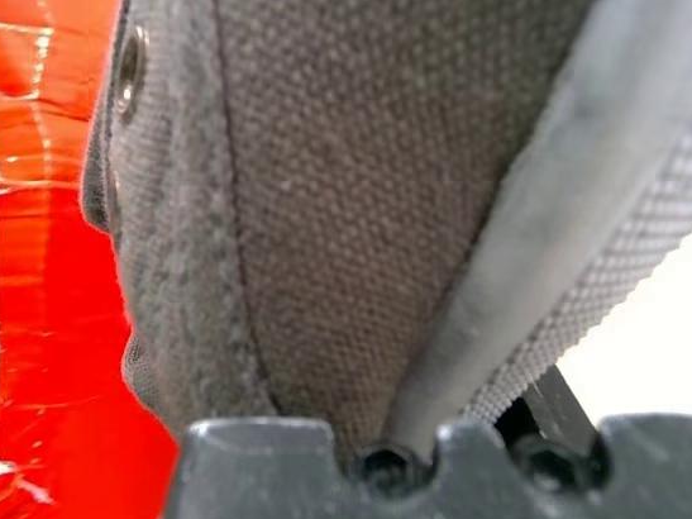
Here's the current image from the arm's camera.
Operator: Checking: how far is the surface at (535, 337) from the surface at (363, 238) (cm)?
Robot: About 3.0cm.
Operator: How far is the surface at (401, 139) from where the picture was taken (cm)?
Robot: It's roughly 6.7cm from the lens.
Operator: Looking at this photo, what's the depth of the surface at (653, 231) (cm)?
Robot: Estimated at 6.7cm.
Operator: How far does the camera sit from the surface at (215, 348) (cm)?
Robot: Roughly 8.2cm from the viewpoint.
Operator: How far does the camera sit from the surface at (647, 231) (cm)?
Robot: The camera is 6.7cm from the surface at (647, 231).
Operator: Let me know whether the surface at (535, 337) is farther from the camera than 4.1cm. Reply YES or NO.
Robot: YES
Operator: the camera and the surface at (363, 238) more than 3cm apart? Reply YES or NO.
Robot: YES
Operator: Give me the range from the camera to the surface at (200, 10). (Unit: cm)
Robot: That's 6.9cm.
